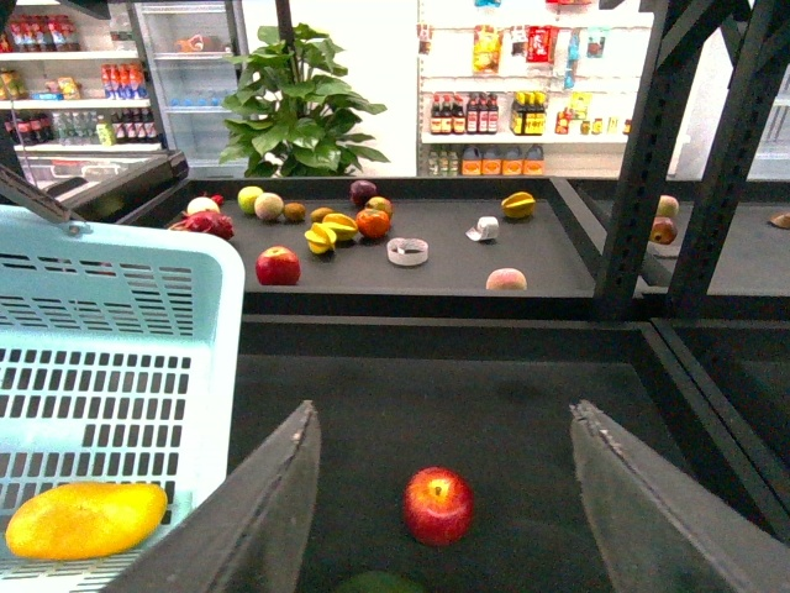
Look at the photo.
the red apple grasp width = 76 millimeters
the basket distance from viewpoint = 502 millimeters
